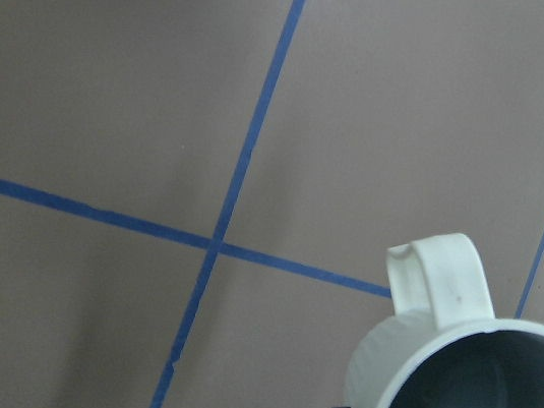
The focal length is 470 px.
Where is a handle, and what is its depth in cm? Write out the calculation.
Position in the image: (437, 276)
Edges: (427, 239), (447, 326)
Size in pixels = √((447 - 427)² + (326 - 239)²) = 89 px
Actual size ≈ 2.7 cm
Depth = focal length · actual size / size in pixels = 470 · 2.7 / 89 = 14.3 cm
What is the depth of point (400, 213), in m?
0.493
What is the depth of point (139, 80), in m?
0.365
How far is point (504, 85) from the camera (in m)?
0.538
